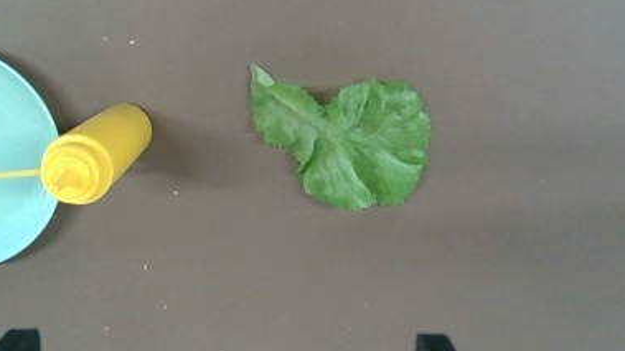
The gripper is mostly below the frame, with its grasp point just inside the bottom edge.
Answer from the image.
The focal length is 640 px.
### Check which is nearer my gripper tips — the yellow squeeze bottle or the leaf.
The yellow squeeze bottle.

